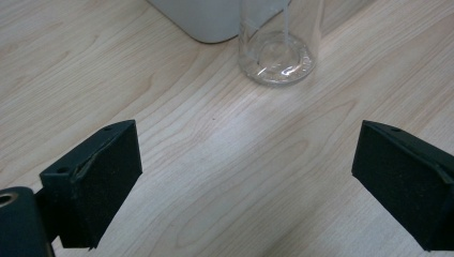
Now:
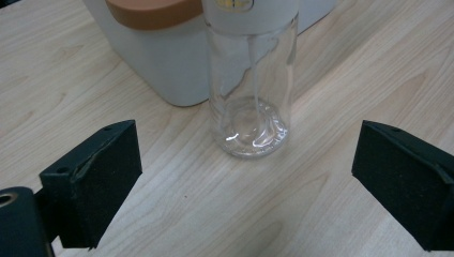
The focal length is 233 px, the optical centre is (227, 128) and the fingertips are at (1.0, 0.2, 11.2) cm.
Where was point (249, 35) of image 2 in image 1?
out of view
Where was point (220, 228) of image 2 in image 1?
[247, 145]
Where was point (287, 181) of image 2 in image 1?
[314, 106]
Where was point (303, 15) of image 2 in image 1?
out of view
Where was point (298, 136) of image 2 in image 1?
[326, 67]
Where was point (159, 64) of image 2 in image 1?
out of view
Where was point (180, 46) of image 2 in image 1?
out of view
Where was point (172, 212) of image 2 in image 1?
[201, 131]
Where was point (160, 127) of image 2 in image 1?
[188, 62]
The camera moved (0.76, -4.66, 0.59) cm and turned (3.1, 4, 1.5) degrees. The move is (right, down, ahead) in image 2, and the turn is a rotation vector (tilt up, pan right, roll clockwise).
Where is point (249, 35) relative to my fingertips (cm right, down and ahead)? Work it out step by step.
Match in image 1: out of view, so can't triangulate
Depth ~ 12.7 cm
Right of the camera = (x - centre x) * depth / focal length = (249 - 227) * 12.7 / 233 = 1.2 cm
Down from the camera = (y - centre y) * depth / focal length = (35 - 128) * 12.7 / 233 = -5.1 cm
Offset = (right, down, depth) - fingertips = (1.2, -5.1, 12.7) - (1.0, 0.2, 11.2) = (0.2, -5.3, 1.5) cm
If I closed now, would that point be between the fingertips? no
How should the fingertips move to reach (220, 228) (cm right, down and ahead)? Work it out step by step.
Match in image 1: (247, 145)
Lens distortion: small
Without the rotation = (247, 145) rotated by (-3.1, -4, -1.5) degrees = (231, 157)
Parallax in y = 157 - 228 = -71 px
Pixels from centre = 157 - 128 = 29 px
Depth = (focal length * move down - pixels from centre * move ahead) / parallax = (233 * (-4.66) - 29 * 0.59) / (-71) = (-1085.78 - 17.11) / (-71) = -1102.89 / (-71) = 15.5 cm
Right of the camera = (x - centre x) * depth / focal length = (220 - 227) * 15.5 / 233 = -0.5 cm
Down from the camera = (y - centre y) * depth / focal length = (228 - 128) * 15.5 / 233 = 6.7 cm
Offset = (right, down, depth) - fingertips = (-0.5, 6.7, 15.5) - (1.0, 0.2, 11.2) = (-1.5, 6.5, 4.3) cm
If I closed now, would that point be between the fingertips? no
